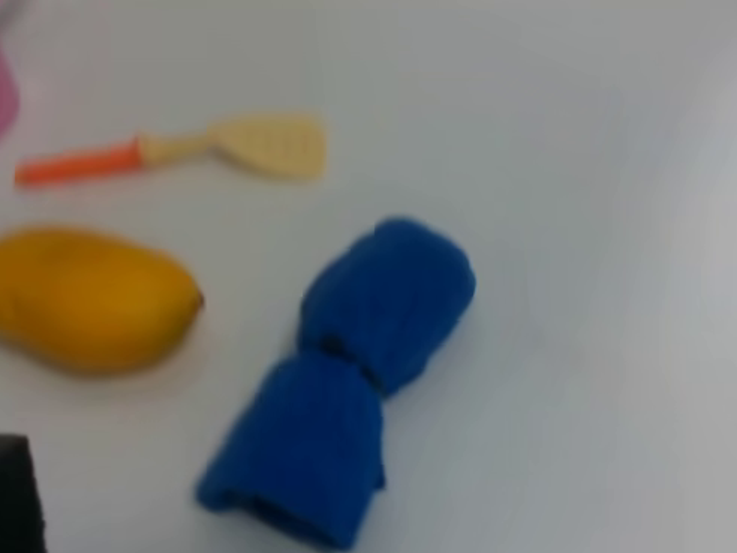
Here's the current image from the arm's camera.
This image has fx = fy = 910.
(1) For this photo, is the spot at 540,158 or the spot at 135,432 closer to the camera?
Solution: spot at 135,432
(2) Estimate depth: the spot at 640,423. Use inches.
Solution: 16.6
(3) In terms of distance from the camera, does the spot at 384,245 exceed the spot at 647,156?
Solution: nope
